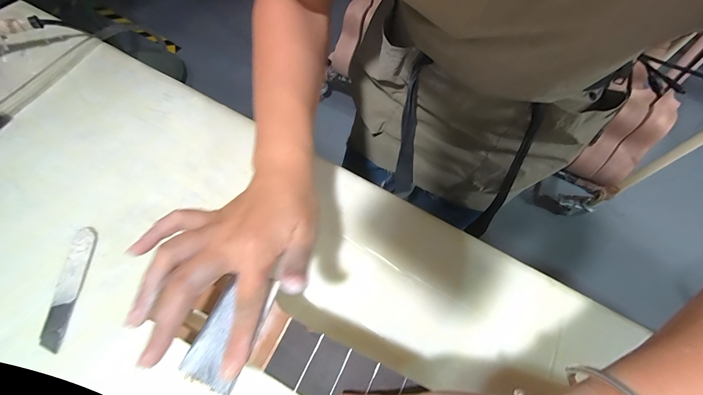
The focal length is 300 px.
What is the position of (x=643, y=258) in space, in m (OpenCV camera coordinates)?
(1.473, 0.309, 1.507)

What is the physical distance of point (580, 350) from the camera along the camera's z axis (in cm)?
25.3

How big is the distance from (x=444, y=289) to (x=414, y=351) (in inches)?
2.35

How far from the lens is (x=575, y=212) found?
1.130m

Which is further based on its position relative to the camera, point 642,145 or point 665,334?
point 642,145

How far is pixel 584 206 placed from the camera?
1105 mm

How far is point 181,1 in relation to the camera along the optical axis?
5.255 ft

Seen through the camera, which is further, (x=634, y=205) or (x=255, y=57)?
(x=634, y=205)

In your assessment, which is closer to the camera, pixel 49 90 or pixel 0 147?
pixel 0 147

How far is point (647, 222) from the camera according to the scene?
162.4 cm

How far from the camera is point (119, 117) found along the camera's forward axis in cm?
34.8

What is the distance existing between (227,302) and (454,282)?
0.629ft

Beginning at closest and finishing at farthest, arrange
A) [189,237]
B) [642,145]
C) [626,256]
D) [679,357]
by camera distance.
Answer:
1. [679,357]
2. [189,237]
3. [642,145]
4. [626,256]

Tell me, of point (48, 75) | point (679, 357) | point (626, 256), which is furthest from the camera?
point (626, 256)

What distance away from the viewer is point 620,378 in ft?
0.467

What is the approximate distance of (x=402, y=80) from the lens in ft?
1.394

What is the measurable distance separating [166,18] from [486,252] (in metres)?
1.907

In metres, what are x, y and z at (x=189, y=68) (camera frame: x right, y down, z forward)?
(-0.801, -0.636, 1.475)

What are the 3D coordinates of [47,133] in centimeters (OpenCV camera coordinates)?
(-34.4, -7.3, 33.8)

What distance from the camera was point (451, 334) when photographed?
0.249 meters

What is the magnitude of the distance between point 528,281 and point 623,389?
0.143 m

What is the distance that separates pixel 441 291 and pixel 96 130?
40.9cm

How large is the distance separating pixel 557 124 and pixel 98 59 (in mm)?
595
